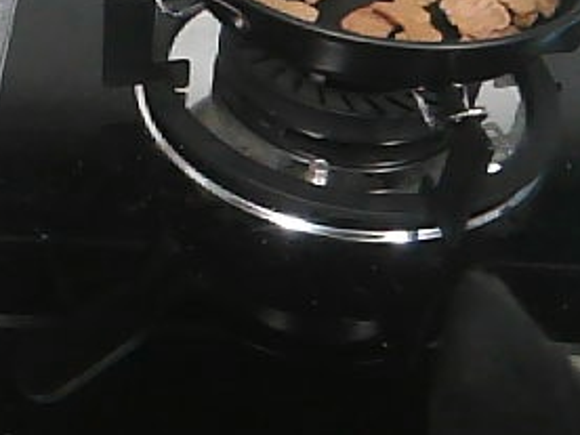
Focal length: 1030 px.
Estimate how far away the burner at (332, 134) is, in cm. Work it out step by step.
True size ~ 16.3 cm
Opposite edges: (138, 107), (542, 165)
Size in pixels = sqrt((542 - 138)**2 + (165 - 107)**2) = 408 px
Distance = focal length * true size / size in pixels = 1030 * 16.3 / 408 = 41.1 cm
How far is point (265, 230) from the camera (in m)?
0.386
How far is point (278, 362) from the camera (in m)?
0.342
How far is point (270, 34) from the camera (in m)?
0.348
